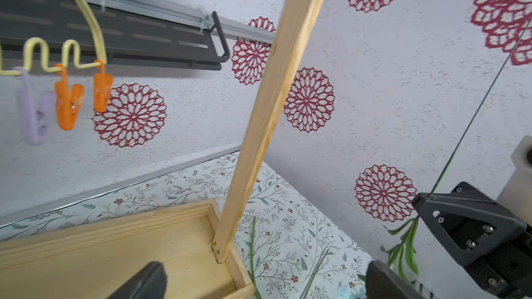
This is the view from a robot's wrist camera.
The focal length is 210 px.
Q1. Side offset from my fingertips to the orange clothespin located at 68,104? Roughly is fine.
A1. From here, 10in left.

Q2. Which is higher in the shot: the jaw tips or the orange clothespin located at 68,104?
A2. The orange clothespin located at 68,104 is higher in the shot.

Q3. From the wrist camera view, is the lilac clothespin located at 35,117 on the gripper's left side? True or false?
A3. true

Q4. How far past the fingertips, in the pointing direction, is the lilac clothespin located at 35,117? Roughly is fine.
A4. That'd be 6in.

